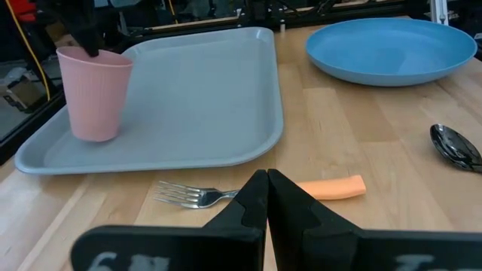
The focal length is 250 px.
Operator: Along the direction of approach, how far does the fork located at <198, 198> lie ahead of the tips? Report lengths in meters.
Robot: 0.116 meters
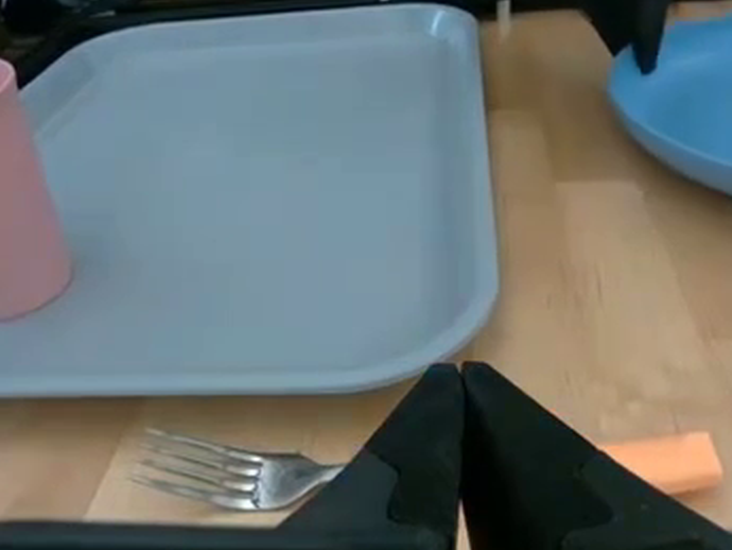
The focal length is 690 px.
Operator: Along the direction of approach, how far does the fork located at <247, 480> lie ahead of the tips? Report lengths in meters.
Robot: 0.112 meters
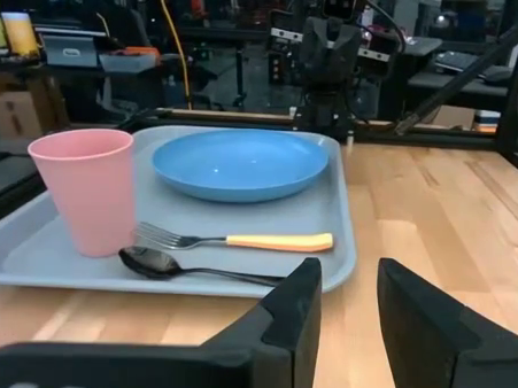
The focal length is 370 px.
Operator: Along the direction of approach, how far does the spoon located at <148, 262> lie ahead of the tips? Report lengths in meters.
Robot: 0.204 meters
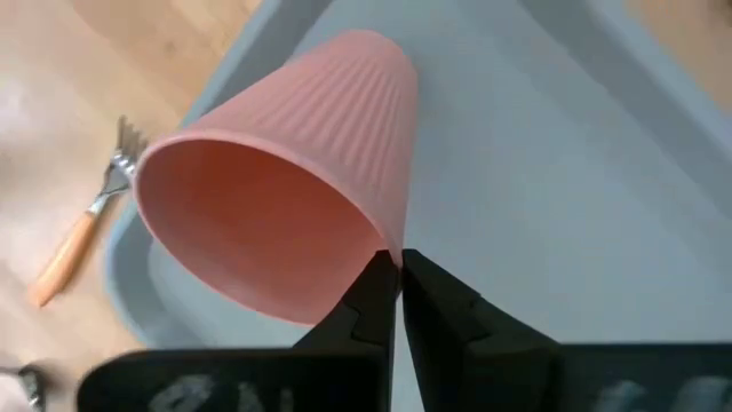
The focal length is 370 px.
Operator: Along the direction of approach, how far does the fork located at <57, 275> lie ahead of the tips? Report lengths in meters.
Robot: 0.171 meters
